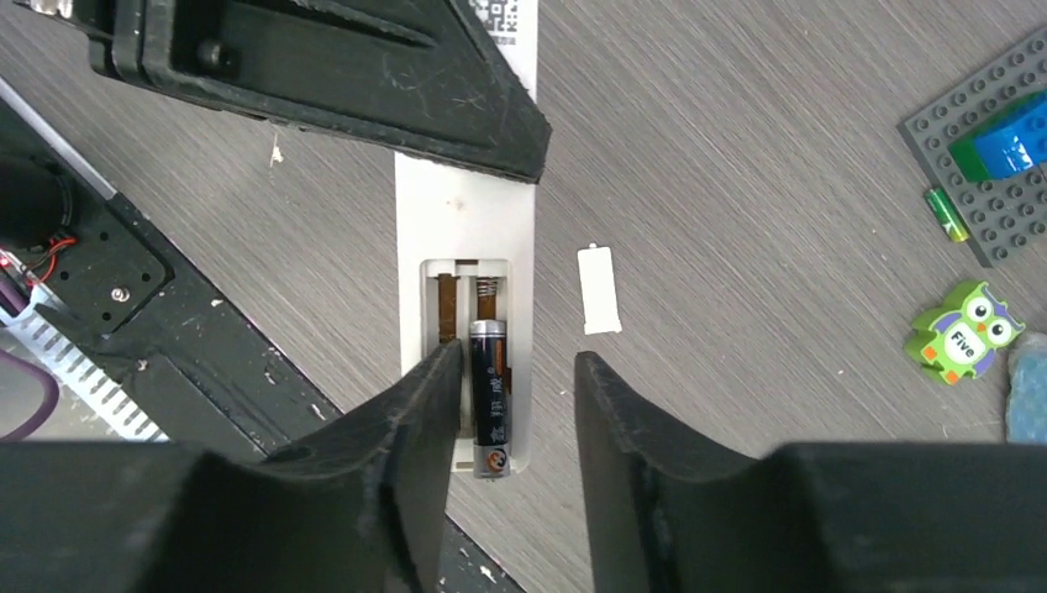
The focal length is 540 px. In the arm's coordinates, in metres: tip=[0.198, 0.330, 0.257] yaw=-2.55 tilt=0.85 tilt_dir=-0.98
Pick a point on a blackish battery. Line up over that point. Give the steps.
Blackish battery: at (485, 330)
Spot straight below the gripper: (515, 358)
Offset right in the picture ~ -0.007 m
Offset up in the picture ~ 0.009 m
Picture right, in the arm's axes = (cos(yaw), sin(yaw)) = (cos(-2.55), sin(-2.55)) = (-0.830, -0.558)
Picture up, in the arm's axes = (-sin(yaw), cos(yaw)) = (0.558, -0.830)
Move = offset right * picture right + offset up * picture up = -0.007 * (-0.830, -0.558) + 0.009 * (0.558, -0.830) = (0.011, -0.004) m
Target = tip + move = (0.198, 0.330) + (0.011, -0.004) = (0.209, 0.326) m
Length of the move = sqrt(0.011**2 + (-0.004)**2) = 0.012 m
Lined up before the move (within 0.02 m)? 0.012 < 0.02, so yes
